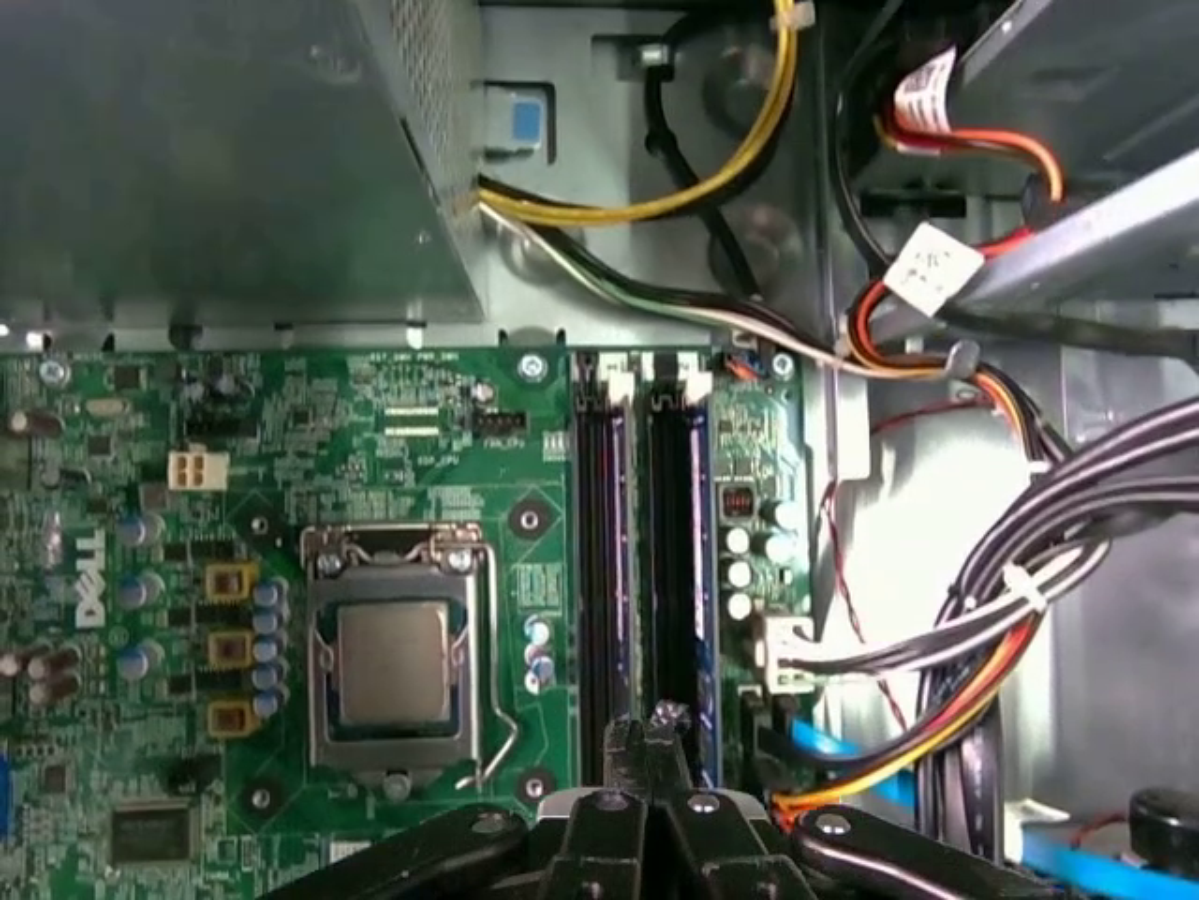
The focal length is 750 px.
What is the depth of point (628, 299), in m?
0.209
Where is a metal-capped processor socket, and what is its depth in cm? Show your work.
Location: (396, 664)
Edges: (393, 602), (393, 730)
Apparent size = 730 - 602 = 128 px
Physical size ≈ 3.5 cm
Depth = focal length · physical size / apparent size = 750 · 3.5 / 128 = 20.5 cm
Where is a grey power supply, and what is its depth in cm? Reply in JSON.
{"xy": [227, 152], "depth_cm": 10.7}
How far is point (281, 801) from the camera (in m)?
0.204
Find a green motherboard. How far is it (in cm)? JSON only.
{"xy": [113, 752], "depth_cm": 20.2}
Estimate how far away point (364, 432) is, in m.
0.210
